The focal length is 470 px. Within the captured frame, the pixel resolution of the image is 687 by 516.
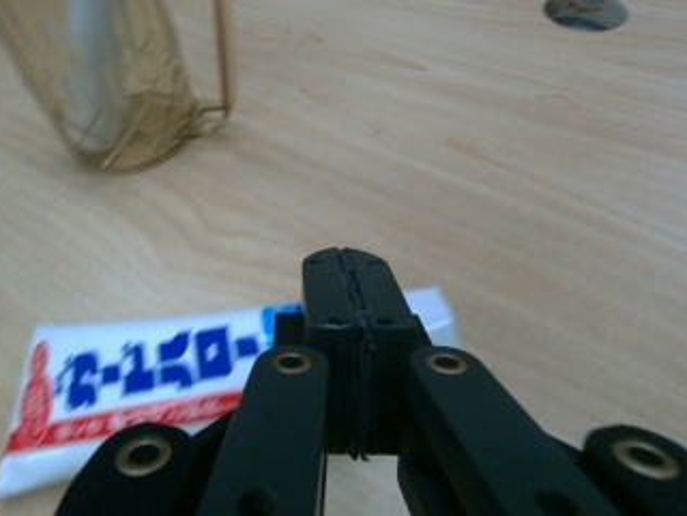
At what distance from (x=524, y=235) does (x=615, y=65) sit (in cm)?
14.5

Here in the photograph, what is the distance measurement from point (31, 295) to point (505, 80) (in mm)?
268

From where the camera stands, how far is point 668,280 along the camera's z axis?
0.195 metres

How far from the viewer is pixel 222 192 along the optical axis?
8.85 inches

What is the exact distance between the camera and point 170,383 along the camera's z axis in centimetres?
16.0

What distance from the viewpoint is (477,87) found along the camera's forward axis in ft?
0.885

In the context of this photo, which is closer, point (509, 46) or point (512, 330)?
point (512, 330)

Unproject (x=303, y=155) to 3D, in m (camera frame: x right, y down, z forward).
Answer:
(-0.021, -0.052, 0.239)

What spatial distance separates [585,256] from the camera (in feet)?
0.662

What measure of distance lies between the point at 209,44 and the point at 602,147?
9.53 inches

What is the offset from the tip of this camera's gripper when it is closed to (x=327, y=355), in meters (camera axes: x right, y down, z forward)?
(-0.001, 0.010, -0.033)

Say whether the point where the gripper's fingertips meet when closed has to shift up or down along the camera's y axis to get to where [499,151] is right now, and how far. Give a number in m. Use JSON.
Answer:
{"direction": "up", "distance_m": 0.059}

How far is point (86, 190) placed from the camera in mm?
227

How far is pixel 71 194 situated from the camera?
0.225 meters

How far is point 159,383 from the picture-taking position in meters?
0.160

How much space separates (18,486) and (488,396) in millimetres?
160

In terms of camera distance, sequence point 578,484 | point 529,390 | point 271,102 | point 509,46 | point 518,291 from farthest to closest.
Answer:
point 509,46 → point 271,102 → point 518,291 → point 529,390 → point 578,484

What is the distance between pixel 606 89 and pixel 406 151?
0.121 m

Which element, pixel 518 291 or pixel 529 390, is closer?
pixel 529 390

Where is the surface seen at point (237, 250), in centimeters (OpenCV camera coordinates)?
(-4.8, -0.3, 20.5)

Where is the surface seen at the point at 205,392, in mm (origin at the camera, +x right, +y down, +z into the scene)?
(-48, 47, 158)

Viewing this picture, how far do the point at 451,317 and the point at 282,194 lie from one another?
0.097 metres

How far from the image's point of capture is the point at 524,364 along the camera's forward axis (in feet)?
0.572

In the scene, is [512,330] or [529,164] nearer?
[512,330]

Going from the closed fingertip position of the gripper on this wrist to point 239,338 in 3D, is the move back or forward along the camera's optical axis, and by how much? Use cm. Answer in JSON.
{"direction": "forward", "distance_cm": 5.9}

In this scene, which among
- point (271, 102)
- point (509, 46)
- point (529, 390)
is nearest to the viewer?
point (529, 390)

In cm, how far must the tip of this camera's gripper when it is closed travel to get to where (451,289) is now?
9.2
